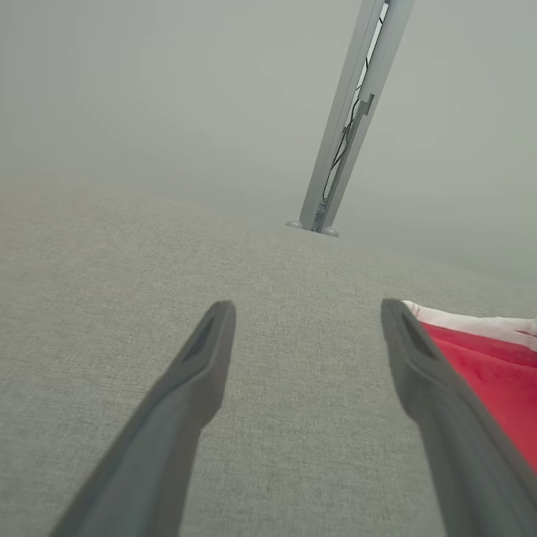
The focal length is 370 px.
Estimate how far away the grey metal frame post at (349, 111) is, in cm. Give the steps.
True size ≈ 7.0 cm
Edge pixels: (332, 106), (371, 119)
Size in pixels = √((371 − 332)² + (119 − 106)²) = 41 px
Distance = focal length × true size ÷ size in pixels = 370 × 7.0 ÷ 41 = 63.2 cm
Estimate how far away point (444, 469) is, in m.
0.064
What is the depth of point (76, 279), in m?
0.263
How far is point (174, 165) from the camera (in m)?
0.657
